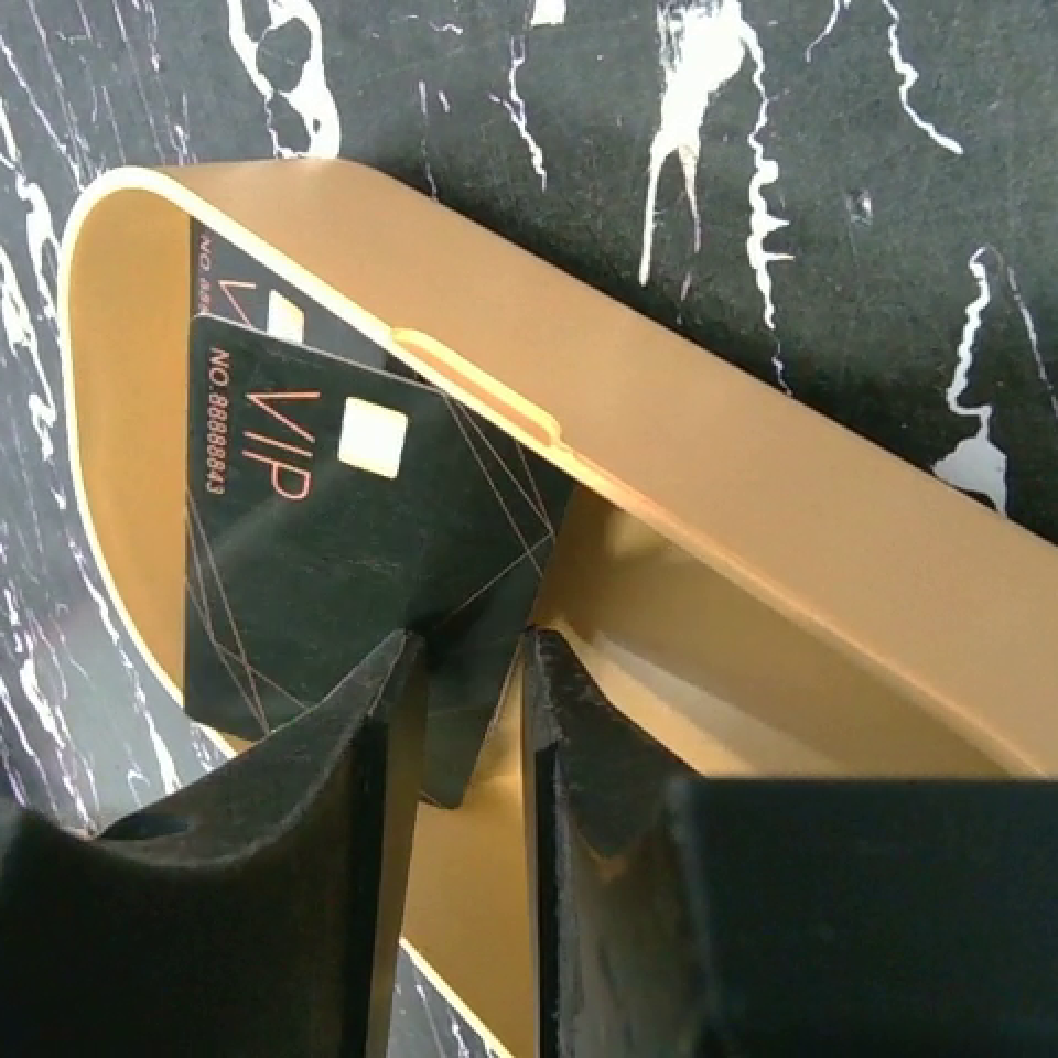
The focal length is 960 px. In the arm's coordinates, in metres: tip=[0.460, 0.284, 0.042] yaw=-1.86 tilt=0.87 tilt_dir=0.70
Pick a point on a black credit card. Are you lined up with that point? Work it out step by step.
Black credit card: pixel (375, 508)
Where the gripper would land if lowered straight down: (470, 650)
Offset right in the picture ≈ -0.012 m
Offset up in the picture ≈ 0.023 m
Picture right, in the arm's axes = (cos(yaw), sin(yaw)) = (cos(-1.86), sin(-1.86)) = (-0.285, -0.958)
Picture up, in the arm's axes = (-sin(yaw), cos(yaw)) = (0.958, -0.285)
Move = offset right × picture right + offset up × picture up = -0.012 × (-0.285, -0.958) + 0.023 × (0.958, -0.285) = (0.025, 0.005) m
Goal = tip + move = (0.460, 0.284) + (0.025, 0.005) = (0.485, 0.289) m
Length of the move = √(0.025² + 0.005²) = 0.025 m
Lined up (within 0.02 m)? 0.025 ≥ 0.02, so no
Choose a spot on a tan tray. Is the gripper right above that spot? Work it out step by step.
Tan tray: pixel (816, 618)
Where the gripper would land if lowered straight down: (470, 650)
Offset right in the picture ≈ 0.063 m
Offset up in the picture ≈ 0.038 m
Picture right, in the arm's axes = (cos(yaw), sin(yaw)) = (cos(-1.86), sin(-1.86)) = (-0.285, -0.958)
Picture up, in the arm's axes = (-sin(yaw), cos(yaw)) = (0.958, -0.285)
Move = offset right × picture right + offset up × picture up = 0.063 × (-0.285, -0.958) + 0.038 × (0.958, -0.285) = (0.018, -0.071) m
Goal = tip + move = (0.460, 0.284) + (0.018, -0.071) = (0.478, 0.213) m
Length of the move = √(0.018² + (-0.071)²) = 0.073 m
Lined up (within 0.02 m)? 0.073 ≥ 0.02, so no
